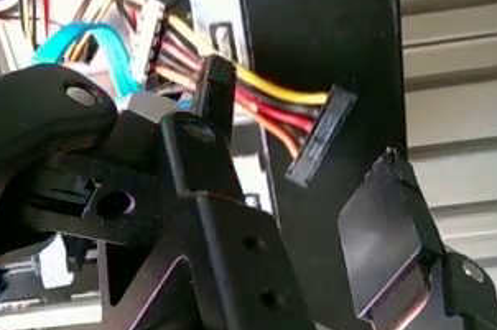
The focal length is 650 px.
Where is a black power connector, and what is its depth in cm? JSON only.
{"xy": [315, 132], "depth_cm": 14.6}
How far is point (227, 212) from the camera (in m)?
0.093
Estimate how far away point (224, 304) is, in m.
0.078
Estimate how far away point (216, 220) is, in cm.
9.0
